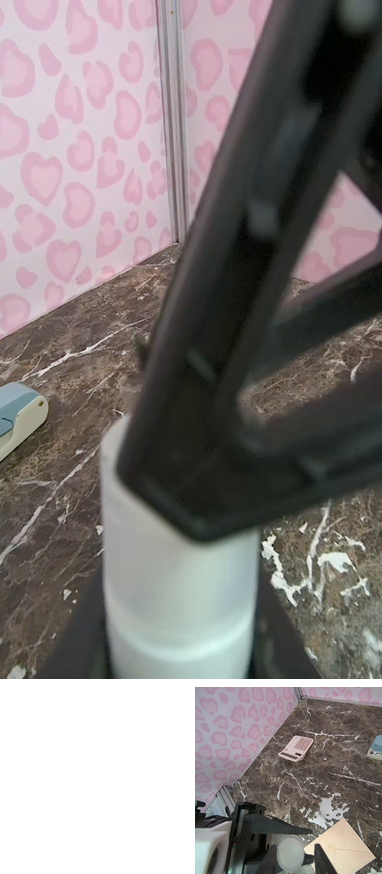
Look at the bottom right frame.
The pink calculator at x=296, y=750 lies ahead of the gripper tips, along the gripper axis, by 43 centimeters.
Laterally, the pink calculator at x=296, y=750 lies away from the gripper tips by 1 centimeter to the right.
